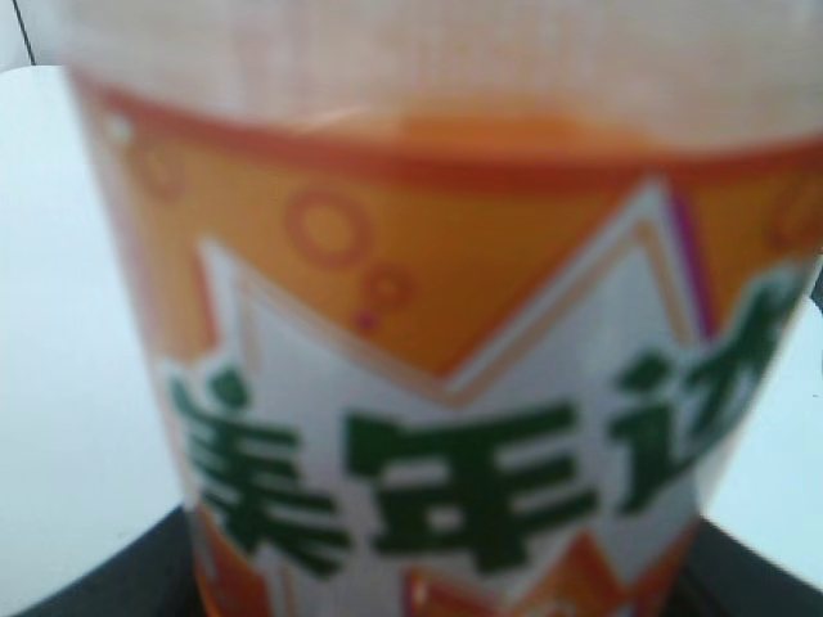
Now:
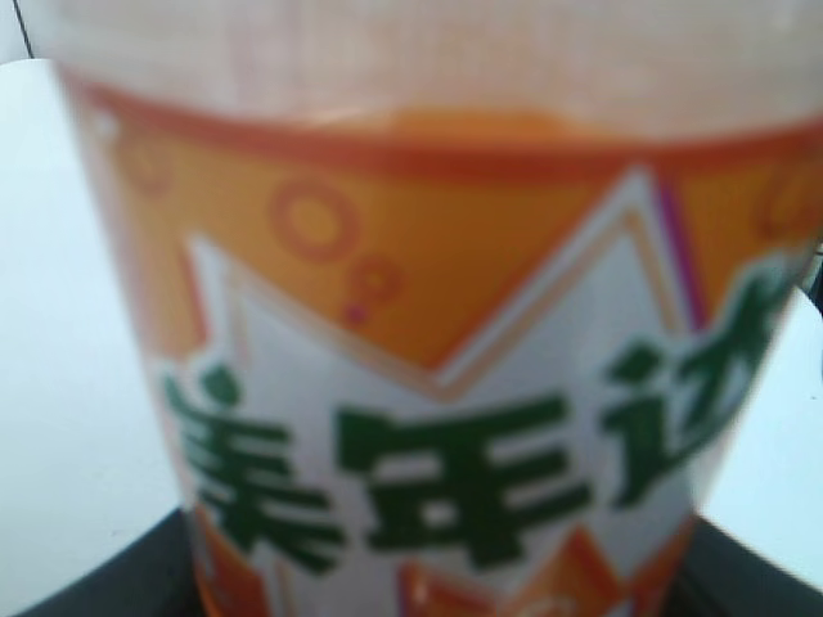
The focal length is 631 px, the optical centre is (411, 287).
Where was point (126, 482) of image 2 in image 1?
[130, 484]
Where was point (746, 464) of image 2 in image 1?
[748, 464]
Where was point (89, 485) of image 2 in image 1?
[93, 487]
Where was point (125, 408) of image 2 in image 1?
[128, 410]
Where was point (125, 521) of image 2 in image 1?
[129, 522]
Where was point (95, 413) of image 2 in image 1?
[99, 416]
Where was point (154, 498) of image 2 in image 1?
[158, 499]
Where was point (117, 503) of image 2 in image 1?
[121, 505]
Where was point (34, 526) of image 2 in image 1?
[38, 528]
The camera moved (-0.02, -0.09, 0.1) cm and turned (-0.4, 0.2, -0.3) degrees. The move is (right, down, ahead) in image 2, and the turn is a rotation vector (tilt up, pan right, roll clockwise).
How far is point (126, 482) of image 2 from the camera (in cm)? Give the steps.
In image 1: (130, 484)
Lens distortion: small
Corrected for the turn = (130, 484) rotated by (0.4, -0.2, 0.3) degrees = (127, 478)
Disparity in y = 478 − 482 = -4 px, too small to triangulate
Depth ≈ 17.4 cm
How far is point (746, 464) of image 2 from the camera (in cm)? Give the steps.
In image 1: (748, 464)
Lens distortion: small
Corrected for the turn = (748, 464) rotated by (0.4, -0.2, 0.3) degrees = (744, 461)
Disparity in y = 461 − 464 = -3 px, too small to triangulate
Depth ≈ 19.8 cm
